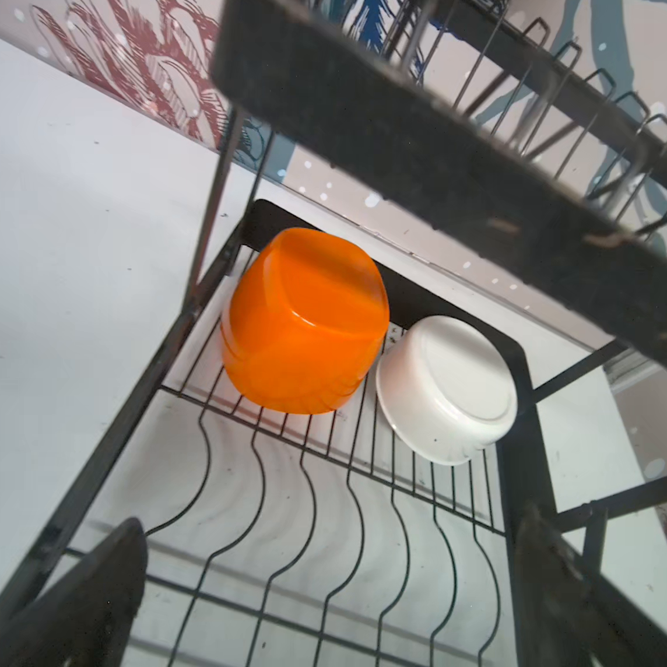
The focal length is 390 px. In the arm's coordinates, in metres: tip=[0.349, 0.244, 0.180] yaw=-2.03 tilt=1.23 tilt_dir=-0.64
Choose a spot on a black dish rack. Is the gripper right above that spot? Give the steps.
Black dish rack: pixel (664, 291)
Where the gripper would land: (191, 615)
Gap right in the picture ≈ 0.035 m
Gap up in the picture ≈ 0.028 m
Picture right, in the arm's axes = (cos(yaw), sin(yaw)) = (cos(-2.03), sin(-2.03)) = (-0.443, -0.896)
Picture up, in the arm's axes = (-sin(yaw), cos(yaw)) = (0.896, -0.443)
Move = gap right · picture right + gap up · picture up = 0.035 · (-0.443, -0.896) + 0.028 · (0.896, -0.443) = (0.010, -0.044) m
Goal = tip + move = (0.349, 0.244) + (0.010, -0.044) = (0.359, 0.200) m
Length of the move = √(0.010² + (-0.044)²) = 0.045 m
Lined up (within 0.02 m)? 0.045 ≥ 0.02, so no
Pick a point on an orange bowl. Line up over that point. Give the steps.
Orange bowl: pixel (307, 315)
Where the gripper would land: (191, 615)
Gap right in the picture ≈ 0.020 m
Gap up in the picture ≈ 0.127 m
Picture right, in the arm's axes = (cos(yaw), sin(yaw)) = (cos(-2.03), sin(-2.03)) = (-0.443, -0.896)
Picture up, in the arm's axes = (-sin(yaw), cos(yaw)) = (0.896, -0.443)
Move = gap right · picture right + gap up · picture up = 0.020 · (-0.443, -0.896) + 0.127 · (0.896, -0.443) = (0.105, -0.074) m
Goal = tip + move = (0.349, 0.244) + (0.105, -0.074) = (0.454, 0.170) m
Length of the move = √(0.105² + (-0.074)²) = 0.128 m
Lined up before moving (within 0.02 m)? 0.128 ≥ 0.02, so no
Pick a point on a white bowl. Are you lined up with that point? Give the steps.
White bowl: pixel (443, 376)
Where the gripper would land: (191, 615)
Gap right in the picture ≈ 0.137 m
Gap up in the picture ≈ 0.131 m
Picture right, in the arm's axes = (cos(yaw), sin(yaw)) = (cos(-2.03), sin(-2.03)) = (-0.443, -0.896)
Picture up, in the arm's axes = (-sin(yaw), cos(yaw)) = (0.896, -0.443)
Move = gap right · picture right + gap up · picture up = 0.137 · (-0.443, -0.896) + 0.131 · (0.896, -0.443) = (0.057, -0.181) m
Goal = tip + move = (0.349, 0.244) + (0.057, -0.181) = (0.406, 0.063) m
Length of the move = √(0.057² + (-0.181)²) = 0.190 m
Lined up (within 0.02 m)? 0.190 ≥ 0.02, so no
